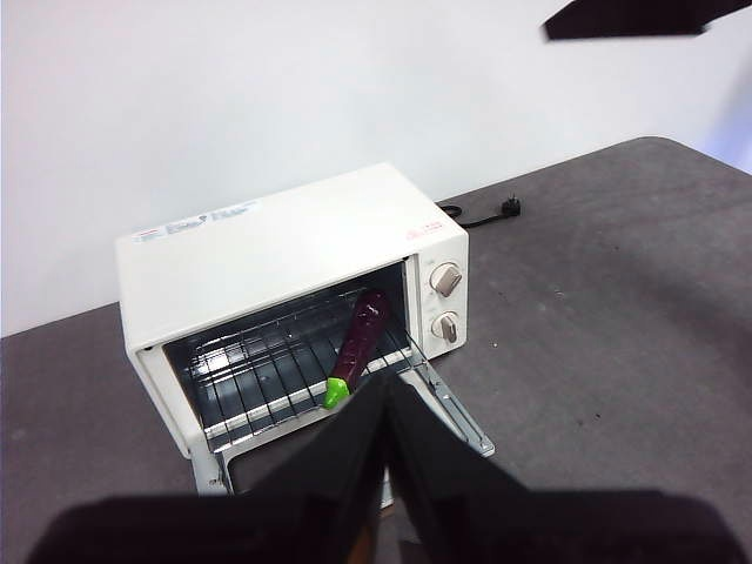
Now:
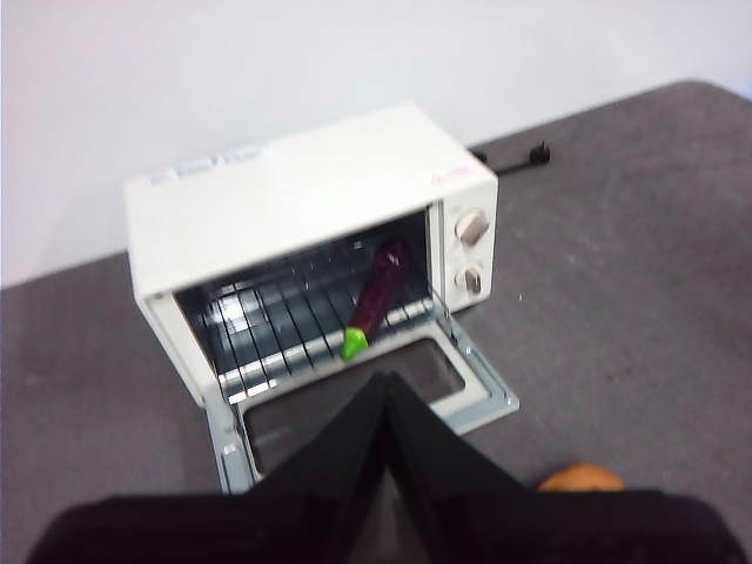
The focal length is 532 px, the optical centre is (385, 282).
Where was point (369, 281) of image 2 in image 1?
[350, 332]
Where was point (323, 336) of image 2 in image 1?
[306, 385]
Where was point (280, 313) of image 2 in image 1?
[265, 364]
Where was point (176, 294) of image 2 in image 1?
[165, 346]
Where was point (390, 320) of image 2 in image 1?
[371, 368]
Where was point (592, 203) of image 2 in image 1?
[561, 254]
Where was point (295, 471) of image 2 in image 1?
on the gripper
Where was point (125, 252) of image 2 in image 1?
[115, 306]
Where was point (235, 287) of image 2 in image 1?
[222, 339]
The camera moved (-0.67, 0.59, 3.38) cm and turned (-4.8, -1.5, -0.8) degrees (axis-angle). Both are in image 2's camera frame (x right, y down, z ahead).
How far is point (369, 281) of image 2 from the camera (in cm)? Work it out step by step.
Same point in image 1: (350, 332)
Lens distortion: small
Without the rotation = (350, 332) rotated by (4.8, 1.5, 0.8) degrees = (364, 287)
Disparity in y = 287 - 281 = 6 px, too small to triangulate
Depth by eye: about 58.5 cm
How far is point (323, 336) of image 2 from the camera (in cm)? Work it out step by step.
Same point in image 1: (306, 385)
Lens distortion: small
Without the rotation = (306, 385) rotated by (4.8, 1.5, 0.8) degrees = (320, 338)
Disparity in x = 320 - 323 = -3 px, too small to triangulate
Depth by eye: about 60.9 cm
